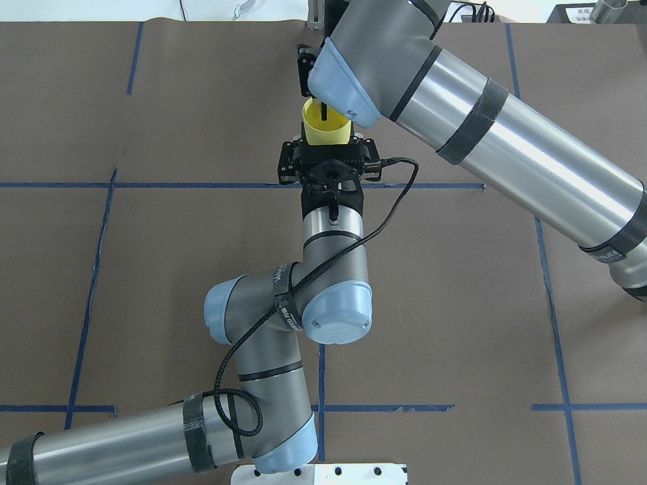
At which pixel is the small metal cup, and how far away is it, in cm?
(604, 11), 107.7 cm
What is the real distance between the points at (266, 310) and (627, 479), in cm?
63.5
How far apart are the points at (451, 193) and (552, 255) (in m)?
0.212
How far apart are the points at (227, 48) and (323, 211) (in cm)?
63.5
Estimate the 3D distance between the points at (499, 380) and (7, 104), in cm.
107.3
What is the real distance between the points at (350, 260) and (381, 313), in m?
0.316
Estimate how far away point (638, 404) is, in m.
0.764
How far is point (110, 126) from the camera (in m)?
0.938
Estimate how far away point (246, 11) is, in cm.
119.2
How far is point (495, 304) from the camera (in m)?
0.821
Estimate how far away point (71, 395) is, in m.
0.760
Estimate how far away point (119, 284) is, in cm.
82.5
